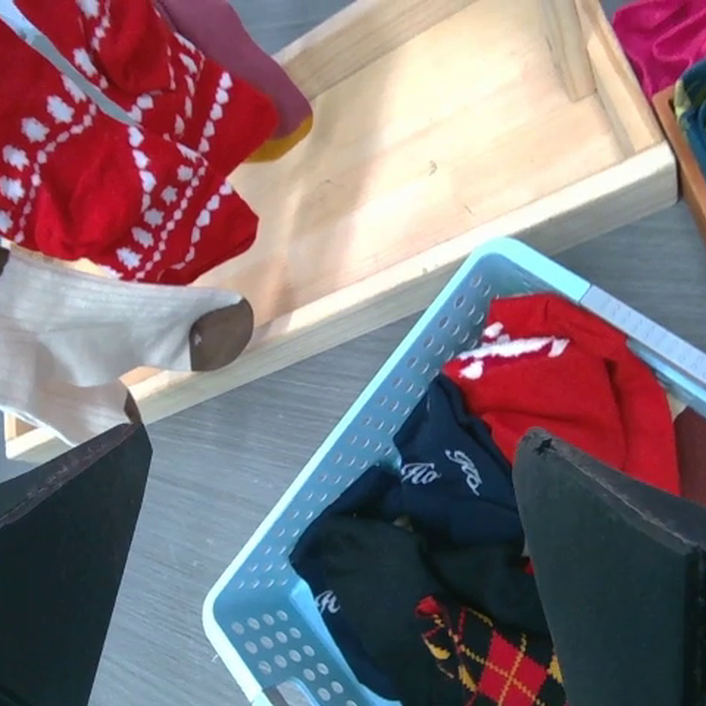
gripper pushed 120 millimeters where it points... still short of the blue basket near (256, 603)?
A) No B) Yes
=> A)
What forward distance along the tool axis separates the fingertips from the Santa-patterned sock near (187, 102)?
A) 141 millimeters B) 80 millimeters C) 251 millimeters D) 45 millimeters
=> C)
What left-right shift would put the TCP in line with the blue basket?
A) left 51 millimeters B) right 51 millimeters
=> A)
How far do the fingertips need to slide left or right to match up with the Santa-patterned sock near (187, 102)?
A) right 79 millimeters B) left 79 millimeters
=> B)
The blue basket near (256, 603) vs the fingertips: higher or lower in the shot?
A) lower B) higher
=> A)
